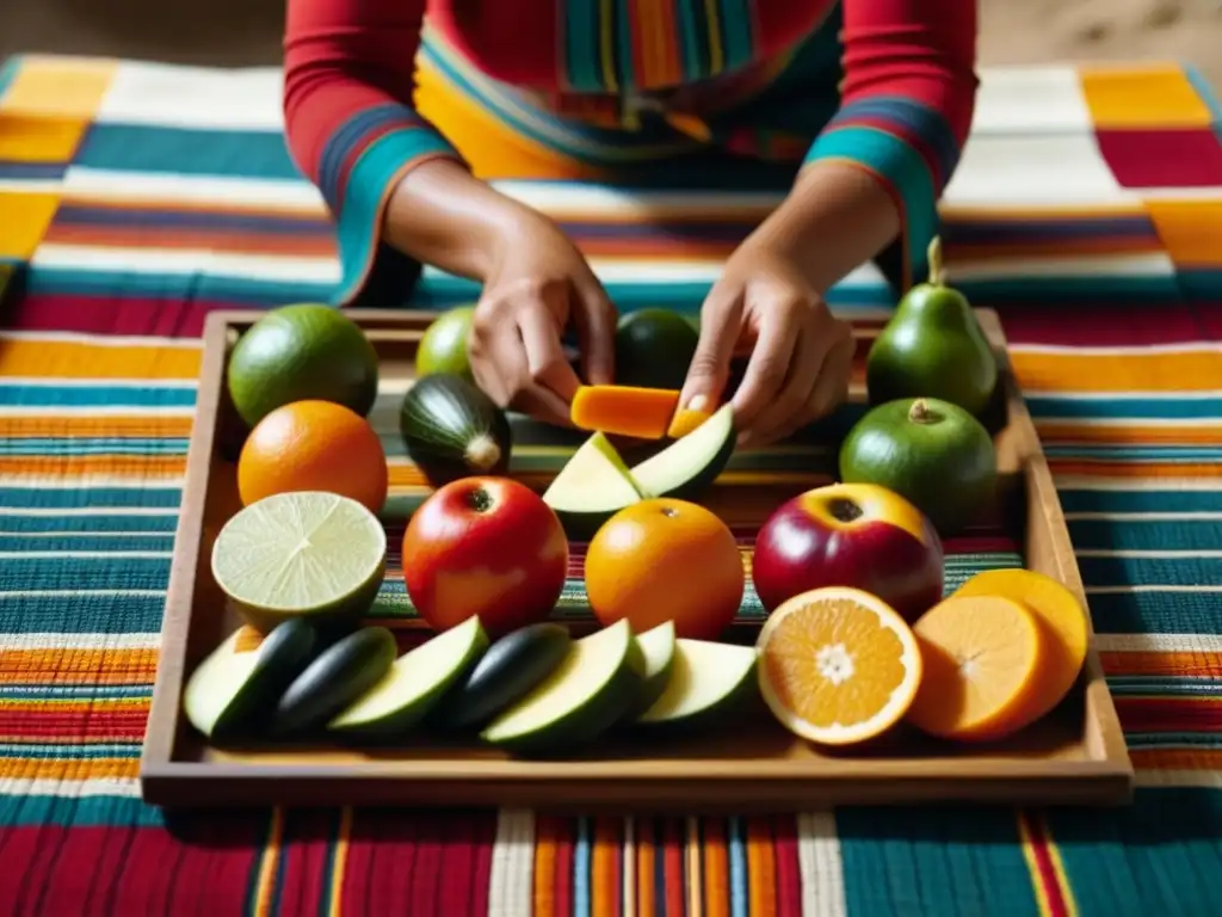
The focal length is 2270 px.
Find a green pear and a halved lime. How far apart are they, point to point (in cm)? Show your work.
Green pear: pixel (932, 348), depth ≈ 121.8 cm
Halved lime: pixel (301, 559), depth ≈ 107.3 cm
Offset in the image plane ≈ 33.6 cm
Depth offset = 121.8 - 107.3 = 14.5 cm
Distance = √(offset in the image plane² + depth offset²) = √(33.6² + 14.5²) = 36.6 cm
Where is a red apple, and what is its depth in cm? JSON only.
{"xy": [850, 548], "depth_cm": 106.2}
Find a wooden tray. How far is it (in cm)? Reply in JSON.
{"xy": [610, 767], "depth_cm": 99.5}
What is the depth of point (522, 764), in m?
1.001
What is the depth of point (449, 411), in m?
1.187
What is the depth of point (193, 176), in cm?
156.3
